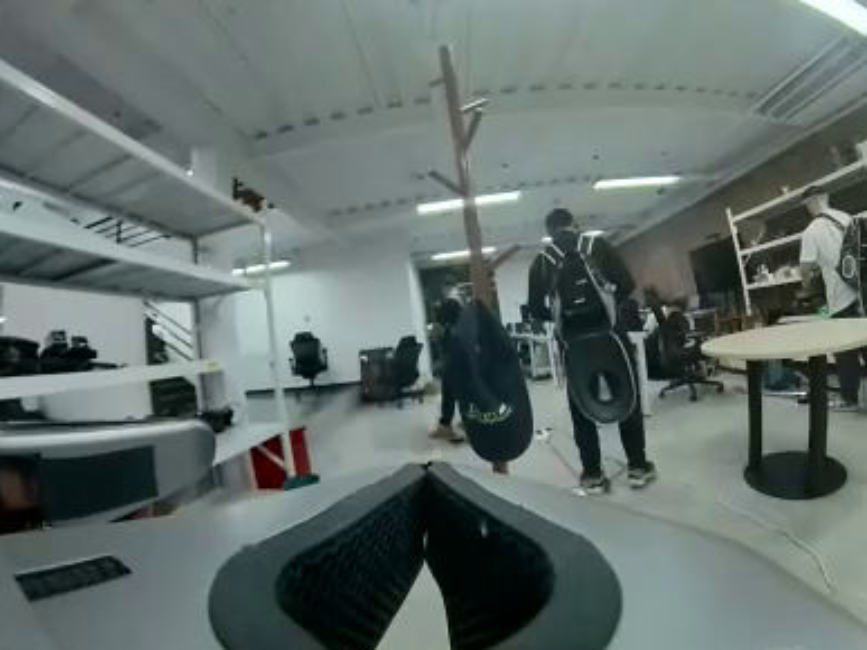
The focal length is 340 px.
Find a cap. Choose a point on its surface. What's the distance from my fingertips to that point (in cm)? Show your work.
Where the fingertips would meet: at (401, 461), depth ≈ 10.7 cm
Cap: at (493, 368), depth ≈ 54.8 cm
Ahead = object depth - fingertip depth = 54.8 - 10.7 = 44.1 cm
Right of the fingertips ≈ 12.5 cm
Down from the fingertips ≈ 5.6 cm
Distance = √(ahead² + right² + down²) = √(44.1² + 12.5² + 5.6²) = 46.2 cm
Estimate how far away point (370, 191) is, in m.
4.057
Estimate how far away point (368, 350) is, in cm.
514.2
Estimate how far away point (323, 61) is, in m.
1.929
